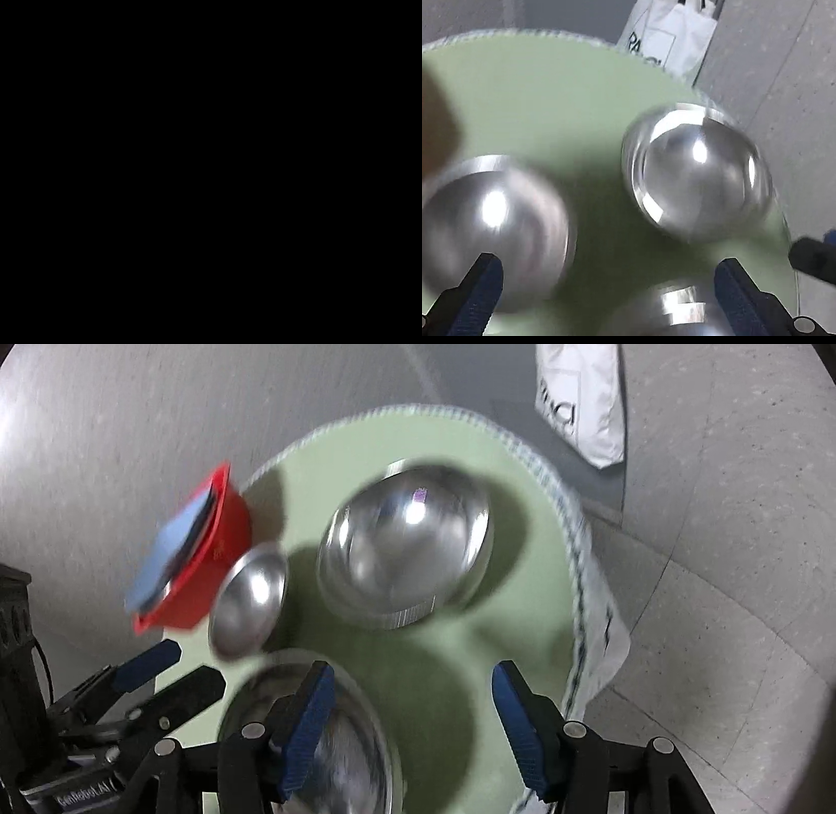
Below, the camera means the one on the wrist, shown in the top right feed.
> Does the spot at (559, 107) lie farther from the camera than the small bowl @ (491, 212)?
yes
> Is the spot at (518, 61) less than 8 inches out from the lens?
no
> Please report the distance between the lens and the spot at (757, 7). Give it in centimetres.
68.8
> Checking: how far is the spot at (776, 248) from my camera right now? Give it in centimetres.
24.9
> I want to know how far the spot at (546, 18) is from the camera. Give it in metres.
1.119
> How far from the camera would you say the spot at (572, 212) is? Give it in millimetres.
243
